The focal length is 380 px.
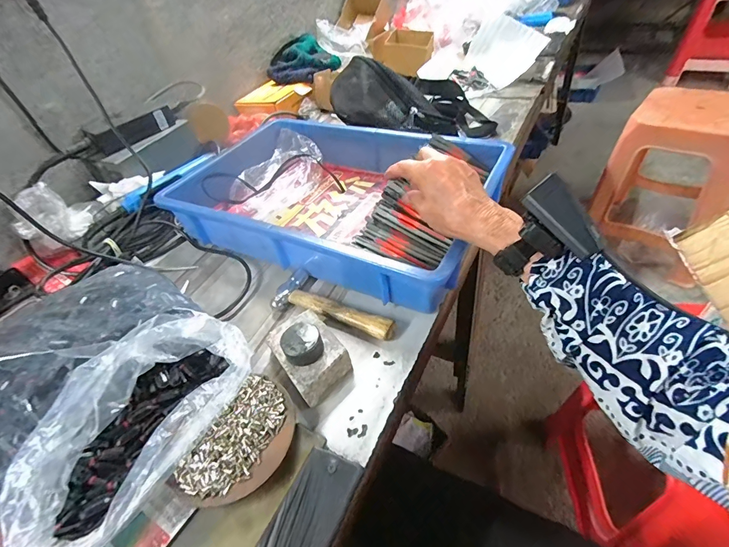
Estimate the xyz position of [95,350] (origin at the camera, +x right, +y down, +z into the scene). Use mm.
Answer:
(-265, 76, 374)

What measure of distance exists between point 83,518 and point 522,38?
1.13 metres

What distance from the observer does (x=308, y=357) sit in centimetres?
35.6

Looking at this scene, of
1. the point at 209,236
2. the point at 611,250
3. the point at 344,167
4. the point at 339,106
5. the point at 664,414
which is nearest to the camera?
the point at 664,414

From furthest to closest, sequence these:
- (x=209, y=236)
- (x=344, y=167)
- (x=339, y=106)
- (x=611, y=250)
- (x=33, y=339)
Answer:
(x=611, y=250)
(x=339, y=106)
(x=344, y=167)
(x=209, y=236)
(x=33, y=339)

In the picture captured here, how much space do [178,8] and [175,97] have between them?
0.515 feet

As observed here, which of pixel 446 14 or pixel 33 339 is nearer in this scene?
pixel 33 339

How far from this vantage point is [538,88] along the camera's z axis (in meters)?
0.85

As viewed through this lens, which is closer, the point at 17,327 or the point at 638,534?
the point at 17,327

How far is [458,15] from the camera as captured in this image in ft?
3.77

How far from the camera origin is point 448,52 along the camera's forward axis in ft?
3.80

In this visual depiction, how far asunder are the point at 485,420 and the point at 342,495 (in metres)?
0.82

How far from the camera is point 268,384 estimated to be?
0.36 m

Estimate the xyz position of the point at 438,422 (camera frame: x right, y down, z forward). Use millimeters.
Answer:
(182, 365, 930)

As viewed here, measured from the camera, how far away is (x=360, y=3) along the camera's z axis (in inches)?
44.75

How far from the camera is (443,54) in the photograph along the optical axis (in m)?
1.17

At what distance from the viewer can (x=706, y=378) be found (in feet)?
0.87

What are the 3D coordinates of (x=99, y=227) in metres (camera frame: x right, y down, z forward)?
(-0.392, -0.069, 0.561)

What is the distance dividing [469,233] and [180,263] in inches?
16.18

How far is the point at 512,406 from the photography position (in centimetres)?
103.1

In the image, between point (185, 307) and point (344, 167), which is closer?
point (185, 307)

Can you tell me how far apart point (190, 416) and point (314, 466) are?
0.401ft

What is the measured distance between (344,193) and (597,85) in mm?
2341
